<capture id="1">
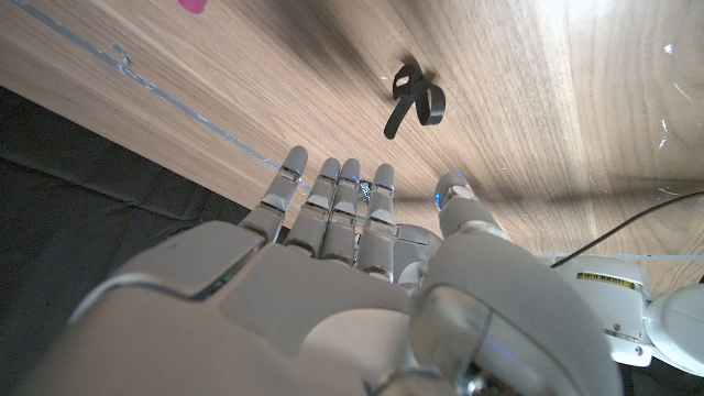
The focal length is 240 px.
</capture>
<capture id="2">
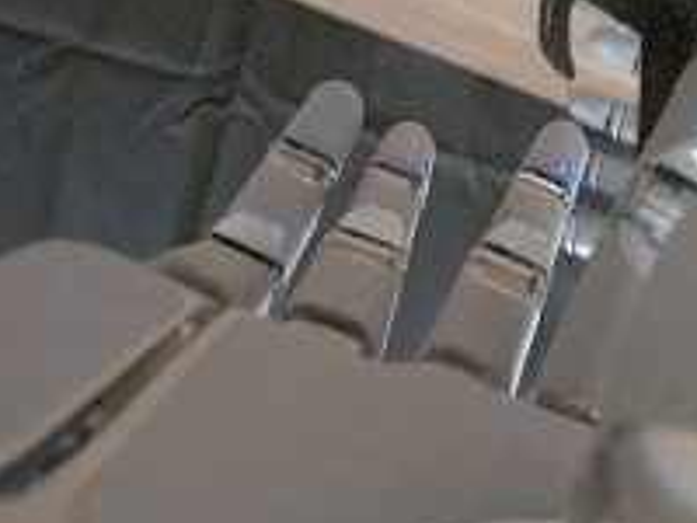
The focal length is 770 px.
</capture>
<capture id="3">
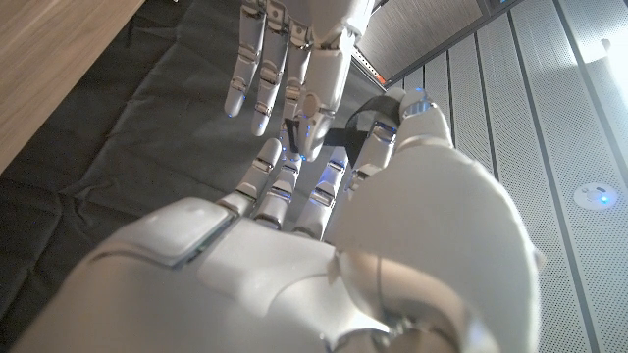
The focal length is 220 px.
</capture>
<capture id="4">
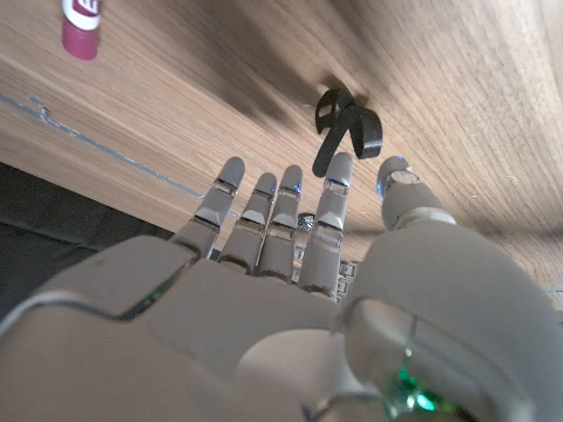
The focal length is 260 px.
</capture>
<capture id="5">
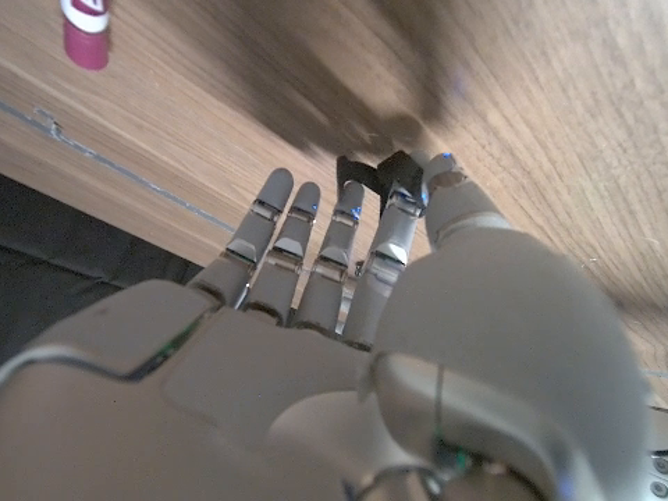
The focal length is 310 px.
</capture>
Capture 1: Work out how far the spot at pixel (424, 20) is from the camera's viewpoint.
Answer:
roughly 6.4 inches
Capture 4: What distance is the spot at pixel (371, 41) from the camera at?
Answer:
roughly 5.4 inches
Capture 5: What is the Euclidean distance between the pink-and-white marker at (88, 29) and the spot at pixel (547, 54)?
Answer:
roughly 7.5 inches
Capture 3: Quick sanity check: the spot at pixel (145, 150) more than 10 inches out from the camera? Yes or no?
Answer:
yes
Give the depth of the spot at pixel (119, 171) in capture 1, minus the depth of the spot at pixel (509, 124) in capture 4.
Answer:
12.6 inches
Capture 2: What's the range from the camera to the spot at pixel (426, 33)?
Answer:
roughly 21.9 inches
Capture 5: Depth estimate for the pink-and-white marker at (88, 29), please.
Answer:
roughly 5.6 inches
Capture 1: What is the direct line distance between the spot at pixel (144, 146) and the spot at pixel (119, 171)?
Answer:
roughly 4.1 inches
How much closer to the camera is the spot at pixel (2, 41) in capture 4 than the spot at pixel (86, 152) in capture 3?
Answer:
8.1 inches
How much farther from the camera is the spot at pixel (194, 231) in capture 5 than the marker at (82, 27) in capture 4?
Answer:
9.8 inches
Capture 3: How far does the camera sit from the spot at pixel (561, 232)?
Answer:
roughly 34.2 inches
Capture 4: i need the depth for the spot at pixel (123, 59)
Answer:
roughly 7.6 inches
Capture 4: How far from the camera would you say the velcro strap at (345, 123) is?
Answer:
roughly 6.5 inches
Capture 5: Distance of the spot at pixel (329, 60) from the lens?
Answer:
roughly 5.4 inches
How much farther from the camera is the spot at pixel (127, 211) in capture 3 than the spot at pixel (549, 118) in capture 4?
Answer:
11.4 inches
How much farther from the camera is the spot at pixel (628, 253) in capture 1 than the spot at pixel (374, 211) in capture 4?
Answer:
3.4 inches
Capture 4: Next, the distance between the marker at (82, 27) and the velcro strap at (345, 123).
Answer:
roughly 6.4 inches
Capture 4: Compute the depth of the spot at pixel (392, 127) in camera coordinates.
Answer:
roughly 7.1 inches
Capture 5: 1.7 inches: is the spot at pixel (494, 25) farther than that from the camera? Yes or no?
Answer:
yes
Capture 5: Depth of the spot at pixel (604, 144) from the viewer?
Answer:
roughly 5.2 inches
